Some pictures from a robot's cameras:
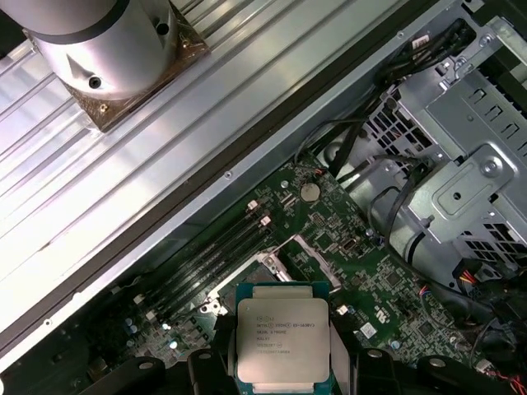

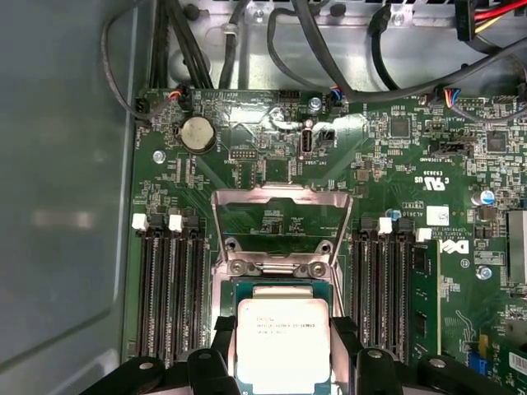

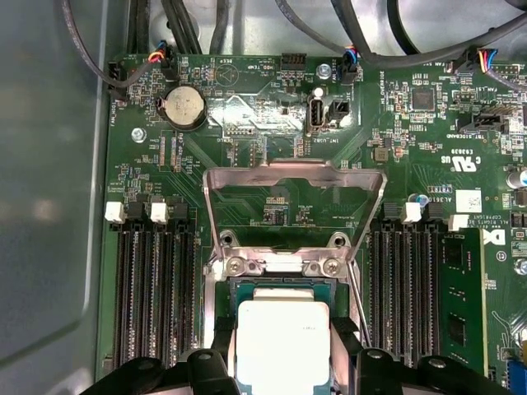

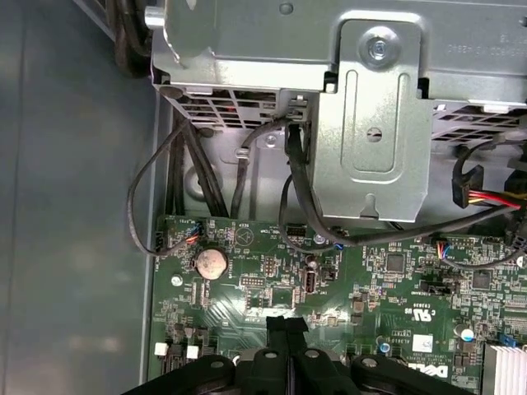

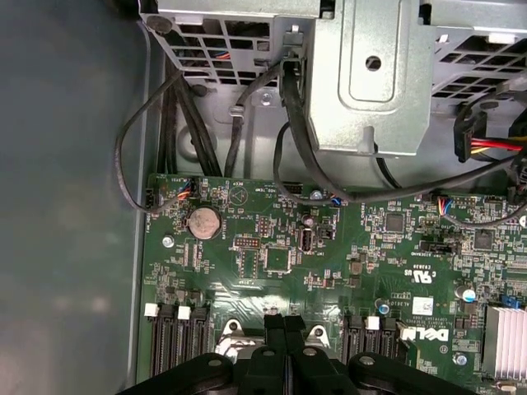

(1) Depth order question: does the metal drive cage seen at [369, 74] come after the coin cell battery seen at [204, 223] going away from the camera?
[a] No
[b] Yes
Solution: [a] No
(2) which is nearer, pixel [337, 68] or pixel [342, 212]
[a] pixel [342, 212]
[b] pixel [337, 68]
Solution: [b] pixel [337, 68]
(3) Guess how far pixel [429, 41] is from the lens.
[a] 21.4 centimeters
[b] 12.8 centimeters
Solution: [b] 12.8 centimeters
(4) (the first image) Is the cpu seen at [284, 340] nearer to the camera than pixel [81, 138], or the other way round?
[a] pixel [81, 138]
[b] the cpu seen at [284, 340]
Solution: [b] the cpu seen at [284, 340]
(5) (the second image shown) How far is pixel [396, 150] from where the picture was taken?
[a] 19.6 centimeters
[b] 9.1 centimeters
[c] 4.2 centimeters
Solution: [a] 19.6 centimeters
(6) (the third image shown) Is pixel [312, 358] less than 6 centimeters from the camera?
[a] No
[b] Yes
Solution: [a] No
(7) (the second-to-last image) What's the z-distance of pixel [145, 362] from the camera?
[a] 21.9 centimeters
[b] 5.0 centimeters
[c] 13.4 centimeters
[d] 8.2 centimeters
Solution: [a] 21.9 centimeters
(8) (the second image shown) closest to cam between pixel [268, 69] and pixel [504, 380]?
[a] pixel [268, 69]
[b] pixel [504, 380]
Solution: [b] pixel [504, 380]
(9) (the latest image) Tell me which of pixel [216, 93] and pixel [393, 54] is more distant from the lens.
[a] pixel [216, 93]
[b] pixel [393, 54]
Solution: [a] pixel [216, 93]
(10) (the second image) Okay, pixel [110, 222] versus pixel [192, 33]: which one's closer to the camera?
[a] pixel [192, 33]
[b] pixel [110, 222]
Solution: [b] pixel [110, 222]
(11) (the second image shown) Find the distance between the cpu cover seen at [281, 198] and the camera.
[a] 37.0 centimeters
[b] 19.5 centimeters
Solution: [b] 19.5 centimeters
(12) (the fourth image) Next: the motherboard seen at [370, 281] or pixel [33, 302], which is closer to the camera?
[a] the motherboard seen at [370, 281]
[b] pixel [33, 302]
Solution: [b] pixel [33, 302]
